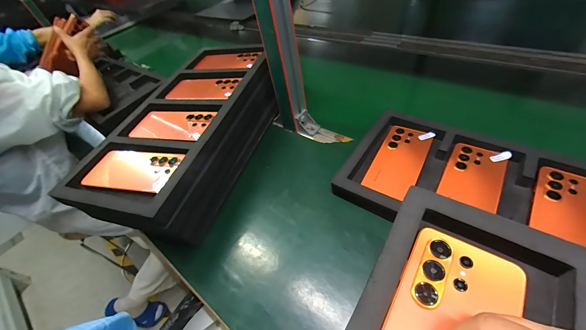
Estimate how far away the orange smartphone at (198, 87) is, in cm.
55.7
